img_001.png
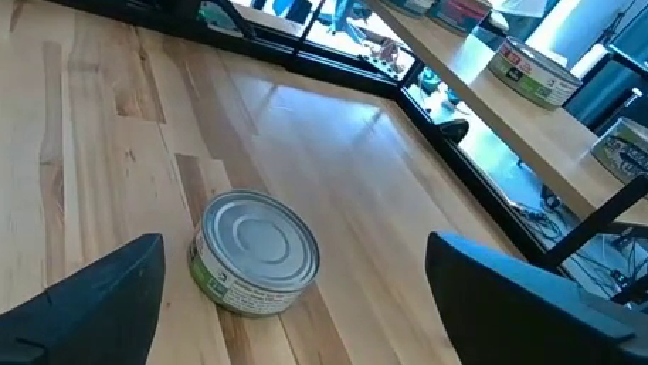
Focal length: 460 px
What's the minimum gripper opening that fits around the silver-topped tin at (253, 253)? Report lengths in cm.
8.1 cm
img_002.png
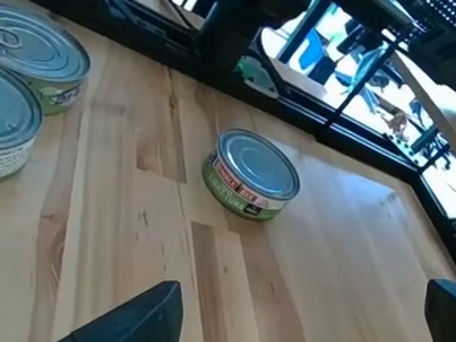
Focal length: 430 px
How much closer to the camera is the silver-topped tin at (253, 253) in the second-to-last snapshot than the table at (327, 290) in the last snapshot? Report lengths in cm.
8.7 cm
